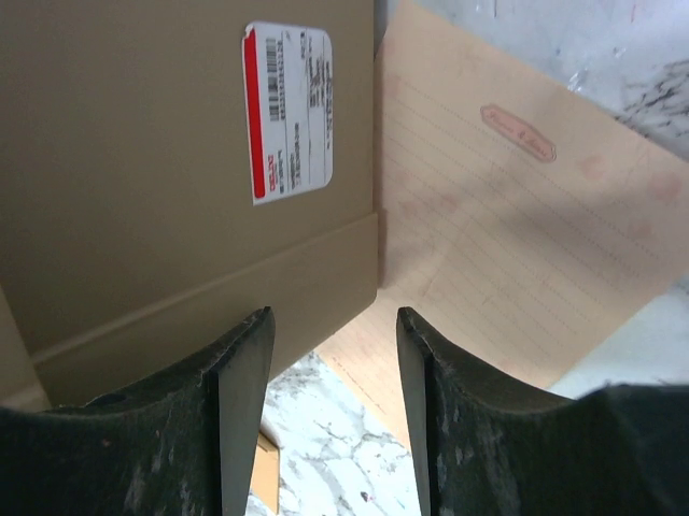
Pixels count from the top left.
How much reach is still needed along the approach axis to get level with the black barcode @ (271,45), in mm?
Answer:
52
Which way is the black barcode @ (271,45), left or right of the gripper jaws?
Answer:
left
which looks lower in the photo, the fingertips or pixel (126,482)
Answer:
pixel (126,482)
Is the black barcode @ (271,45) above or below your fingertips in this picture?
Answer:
above
